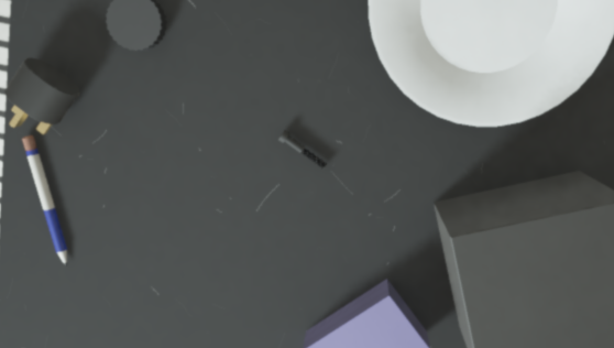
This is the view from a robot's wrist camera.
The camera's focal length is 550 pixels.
[INFO] depth of the charger at (40, 94): 38 centimetres.
[INFO] the pen at (45, 196) z distance from camera: 43 centimetres.
[INFO] the block at (366, 341) range from camera: 41 centimetres.
[INFO] the bolt at (300, 149) camera distance: 40 centimetres.
